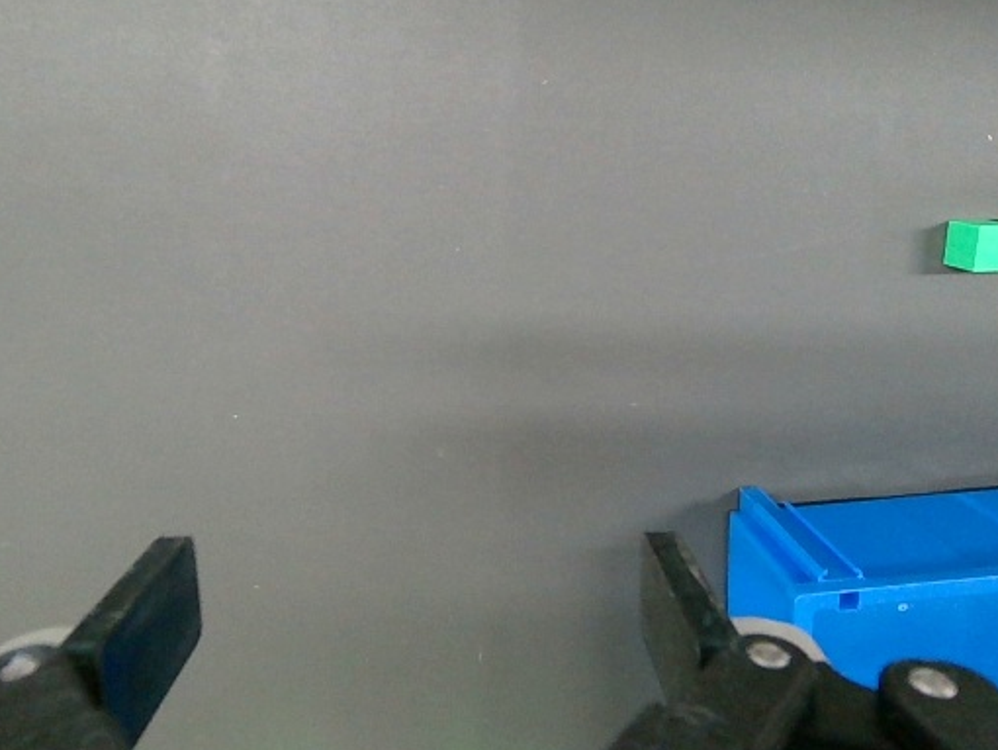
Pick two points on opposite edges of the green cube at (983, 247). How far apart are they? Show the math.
Physical size ~ 3.8 cm
Edge pixels: (983, 220), (983, 271)
Size in pixels = 271 - 220 = 51 px
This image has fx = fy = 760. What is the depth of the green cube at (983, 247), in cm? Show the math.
Depth = focal length * physical size / size in pixels = 760 * 3.8 / 51 = 56.6 cm
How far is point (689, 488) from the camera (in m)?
0.615
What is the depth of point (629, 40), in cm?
54.3
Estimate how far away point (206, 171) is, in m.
0.541
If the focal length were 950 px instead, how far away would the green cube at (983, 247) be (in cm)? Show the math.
Depth = focal length * physical size / size in pixels = 950 * 3.8 / 51 = 70.8 cm
